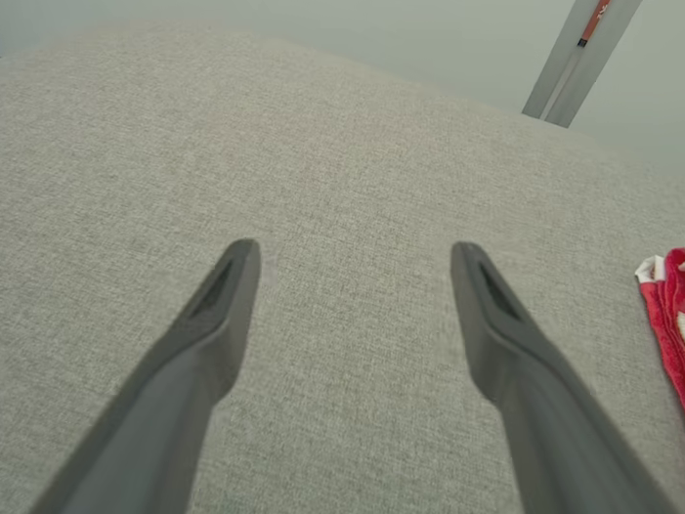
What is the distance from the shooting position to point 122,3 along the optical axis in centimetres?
78.2

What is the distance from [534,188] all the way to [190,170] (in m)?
0.23

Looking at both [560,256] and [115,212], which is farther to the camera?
[560,256]

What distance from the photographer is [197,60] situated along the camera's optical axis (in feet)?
1.24

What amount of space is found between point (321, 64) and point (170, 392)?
0.41 m

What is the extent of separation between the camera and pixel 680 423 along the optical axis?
21.1 cm

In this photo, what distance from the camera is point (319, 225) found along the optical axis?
0.25 metres

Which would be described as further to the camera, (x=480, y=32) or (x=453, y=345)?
(x=480, y=32)

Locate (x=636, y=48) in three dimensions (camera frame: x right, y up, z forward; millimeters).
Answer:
(422, 299, 656)

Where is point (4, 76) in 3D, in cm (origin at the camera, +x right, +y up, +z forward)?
(-23.5, 12.5, 31.8)

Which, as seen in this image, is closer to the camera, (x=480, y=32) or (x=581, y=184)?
(x=581, y=184)

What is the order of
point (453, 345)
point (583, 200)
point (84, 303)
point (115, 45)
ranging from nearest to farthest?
point (84, 303) → point (453, 345) → point (583, 200) → point (115, 45)

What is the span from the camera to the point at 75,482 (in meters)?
0.06

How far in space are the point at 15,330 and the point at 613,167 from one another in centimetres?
41.6

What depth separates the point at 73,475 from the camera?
59 millimetres

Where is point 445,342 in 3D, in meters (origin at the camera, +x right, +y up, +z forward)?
(0.047, -0.038, 0.216)

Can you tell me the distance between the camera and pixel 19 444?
6.21 inches

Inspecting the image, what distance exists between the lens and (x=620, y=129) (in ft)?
2.40

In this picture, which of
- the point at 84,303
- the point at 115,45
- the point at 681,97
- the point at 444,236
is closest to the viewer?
the point at 84,303

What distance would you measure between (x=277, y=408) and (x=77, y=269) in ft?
0.35

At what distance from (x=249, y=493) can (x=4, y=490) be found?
0.08m

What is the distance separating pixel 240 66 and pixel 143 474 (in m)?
0.37

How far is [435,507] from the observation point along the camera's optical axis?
172 mm
